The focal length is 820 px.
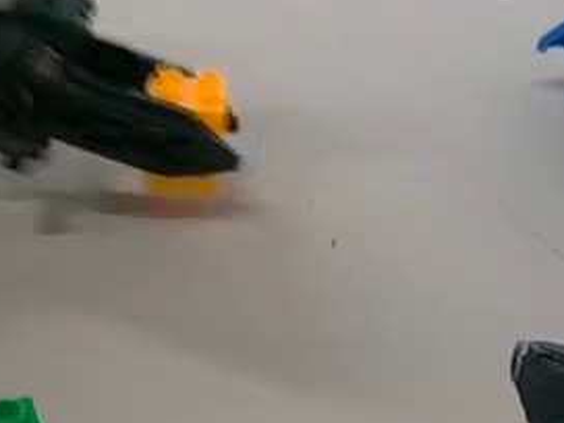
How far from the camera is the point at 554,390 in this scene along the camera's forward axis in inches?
3.79

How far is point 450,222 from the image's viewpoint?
36.4 cm

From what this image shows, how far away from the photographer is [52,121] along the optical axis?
298 mm

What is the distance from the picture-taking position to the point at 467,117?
45.3 centimetres

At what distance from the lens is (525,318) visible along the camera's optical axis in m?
0.314

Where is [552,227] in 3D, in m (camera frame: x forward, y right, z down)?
(0.374, 0.115, 0.008)

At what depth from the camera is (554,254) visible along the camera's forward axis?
35.6cm

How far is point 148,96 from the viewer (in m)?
0.310

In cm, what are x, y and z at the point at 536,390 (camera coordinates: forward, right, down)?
(10.1, 3.0, 2.1)

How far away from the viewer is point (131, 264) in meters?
0.304

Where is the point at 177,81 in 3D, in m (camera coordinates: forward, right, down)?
(0.338, -0.043, -0.053)

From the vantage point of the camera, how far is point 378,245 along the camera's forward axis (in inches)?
13.32

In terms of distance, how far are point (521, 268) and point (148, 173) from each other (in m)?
0.154
